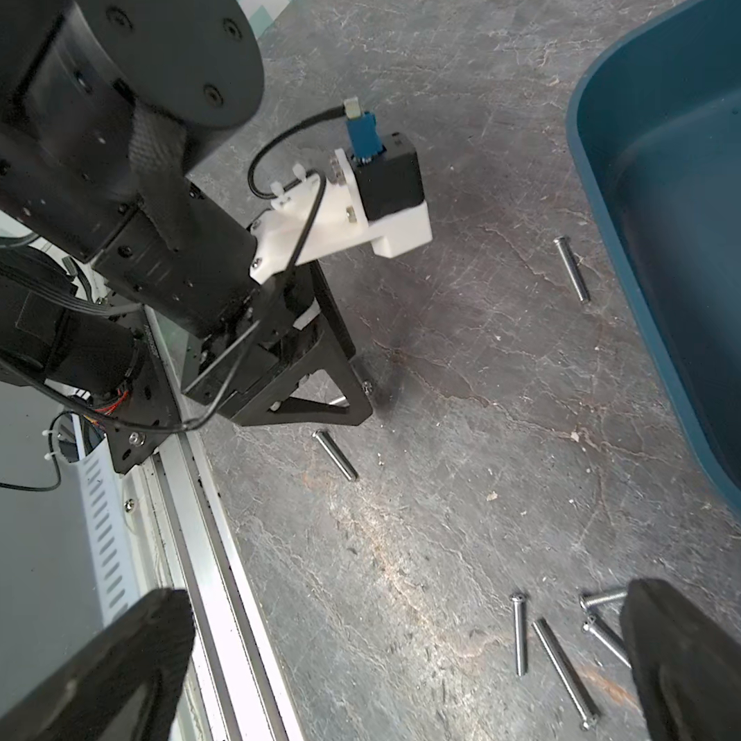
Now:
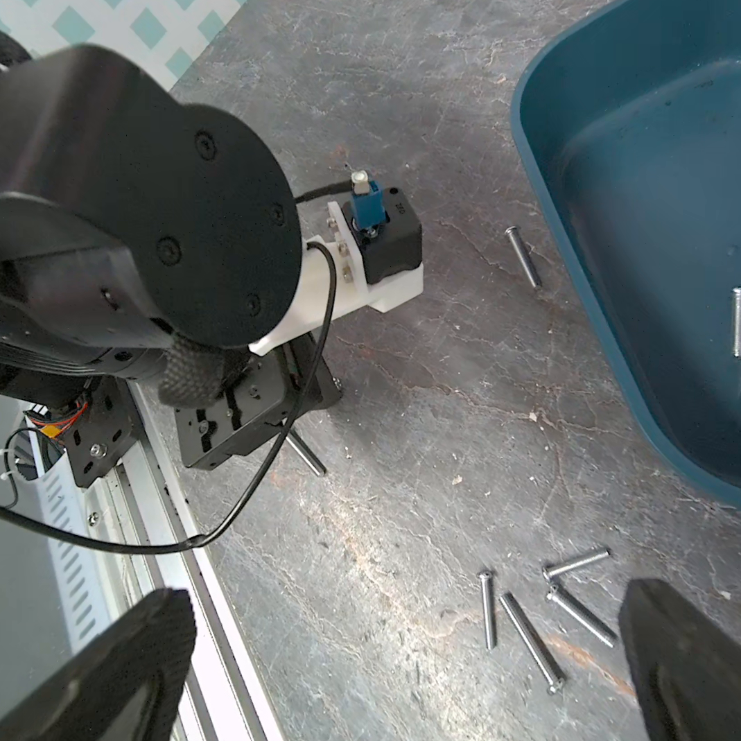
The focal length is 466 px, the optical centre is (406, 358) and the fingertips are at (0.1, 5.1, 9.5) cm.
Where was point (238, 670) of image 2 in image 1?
[263, 669]
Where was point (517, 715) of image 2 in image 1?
out of view
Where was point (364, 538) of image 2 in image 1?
[394, 548]
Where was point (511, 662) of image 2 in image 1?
[542, 691]
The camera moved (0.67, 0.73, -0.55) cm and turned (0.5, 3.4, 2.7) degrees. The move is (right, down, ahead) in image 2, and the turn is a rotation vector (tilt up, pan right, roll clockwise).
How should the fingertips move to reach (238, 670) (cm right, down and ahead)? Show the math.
Match in image 1: (263, 669)
Lens distortion: small
Corrected for the turn = (263, 669) rotated by (-0.5, -3.4, -2.7) degrees = (247, 688)
Disparity in y = 688 - 670 = 18 px
Pixels from centre = 688 - 358 = 330 px
Depth = (focal length * move down - pixels from centre * move ahead) / disparity = (466 * 0.73 - 330 * (-0.55)) / 18 = (340.18 - (-181.5)) / 18 = 521.68 / 18 = 29.0 cm
Right of the camera: about -10.5 cm
Down from the camera: about 18.2 cm
From the fingertips = (right, down, depth) - fingertips = (-10.5, 18.2, 29.0) - (0.1, 5.1, 9.5) = (-10.6, 13.1, 19.5) cm
Between the fingers? no
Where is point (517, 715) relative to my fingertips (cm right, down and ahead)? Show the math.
Match in image 1: out of view, so can't triangulate
Depth: about 22.1 cm
Right of the camera: about 5.3 cm
Down from the camera: about 15.8 cm
From the fingertips = (right, down, depth) - fingertips = (5.3, 15.8, 22.1) - (0.1, 5.1, 9.5) = (5.2, 10.7, 12.6) cm
Between the fingers? no
